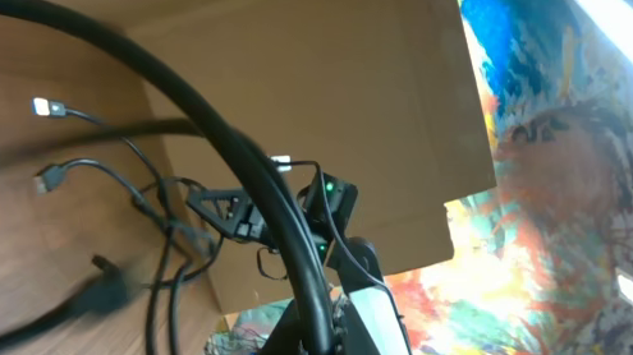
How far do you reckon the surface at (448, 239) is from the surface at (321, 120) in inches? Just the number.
17.7

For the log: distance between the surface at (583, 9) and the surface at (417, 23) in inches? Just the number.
73.2

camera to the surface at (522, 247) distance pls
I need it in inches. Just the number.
101.0

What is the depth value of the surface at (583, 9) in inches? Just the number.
87.8

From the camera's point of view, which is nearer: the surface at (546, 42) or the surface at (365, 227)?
surface at (365, 227)

